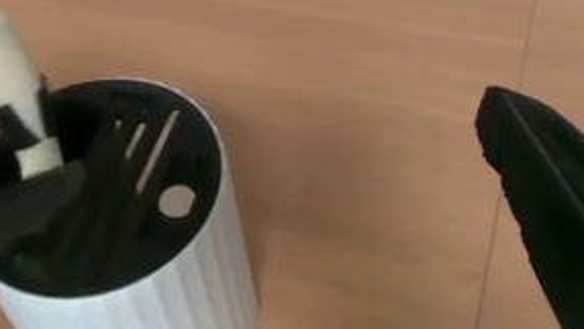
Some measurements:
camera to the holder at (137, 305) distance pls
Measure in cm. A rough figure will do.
About 32 centimetres
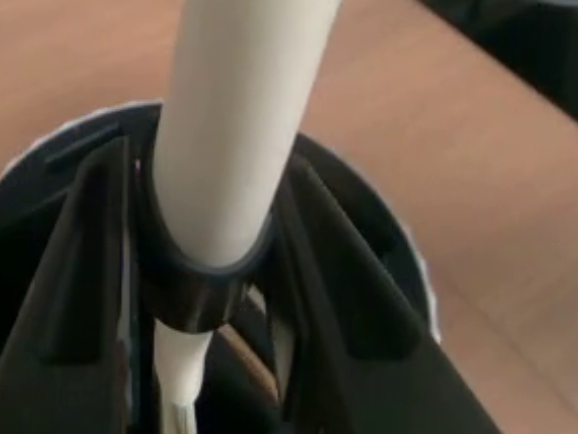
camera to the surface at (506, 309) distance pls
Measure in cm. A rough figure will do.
About 46 centimetres
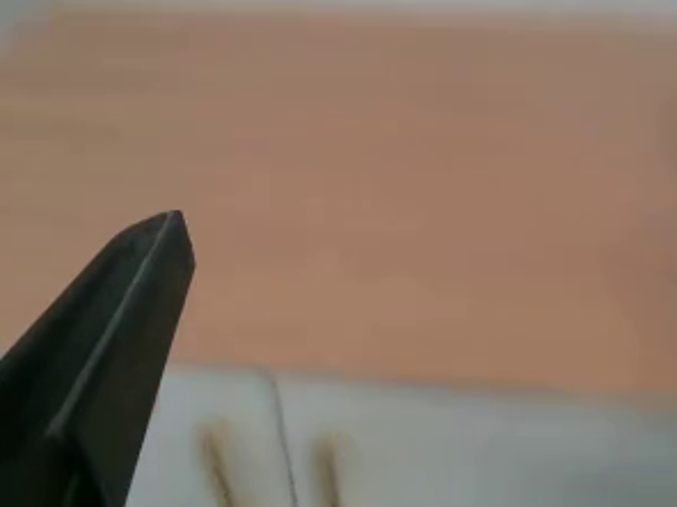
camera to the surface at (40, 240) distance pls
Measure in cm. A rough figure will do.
About 56 centimetres
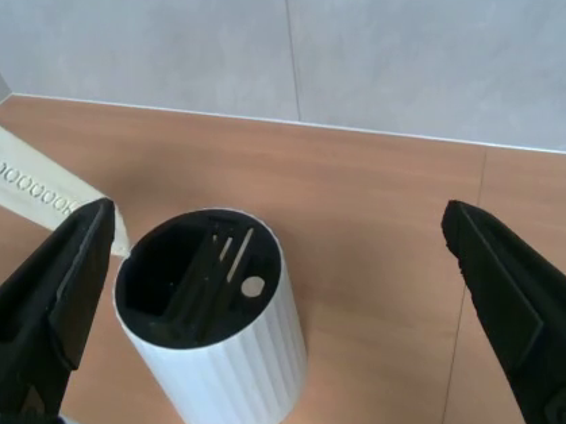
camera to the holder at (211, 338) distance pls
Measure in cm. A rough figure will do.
About 32 centimetres
